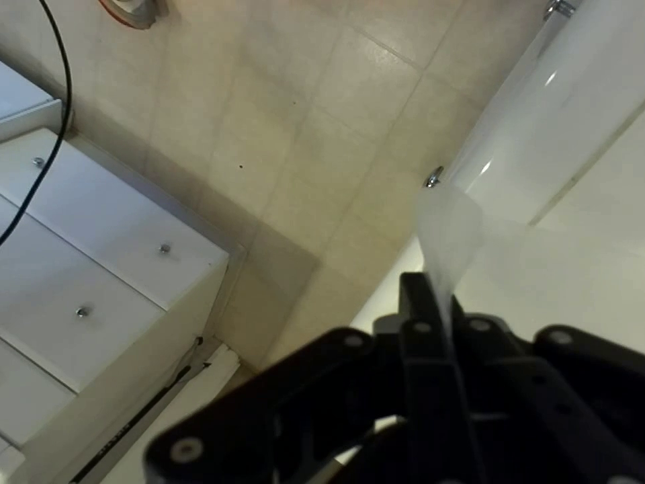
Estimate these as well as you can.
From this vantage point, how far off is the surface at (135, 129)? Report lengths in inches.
About 65.8 in.

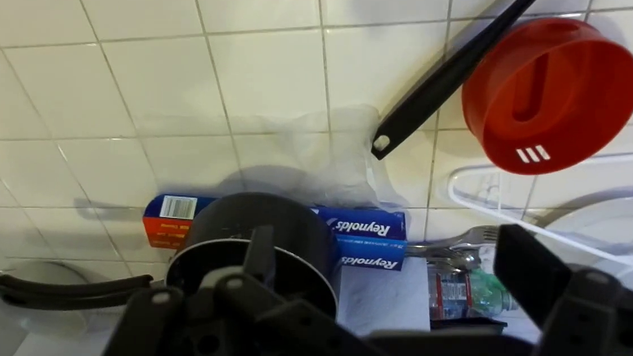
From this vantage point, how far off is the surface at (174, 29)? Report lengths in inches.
About 15.7 in.

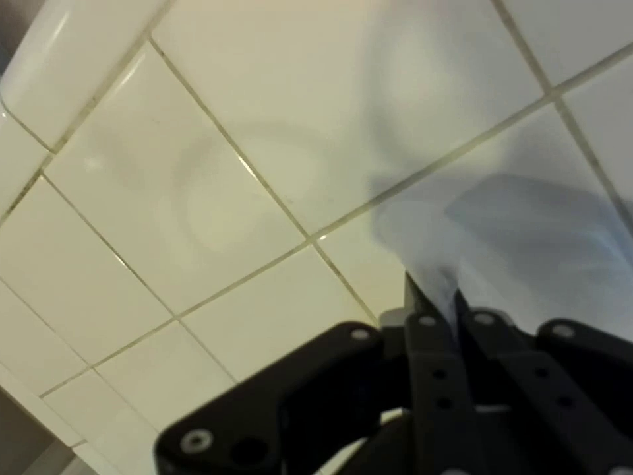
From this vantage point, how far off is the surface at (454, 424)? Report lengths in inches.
About 3.2 in.

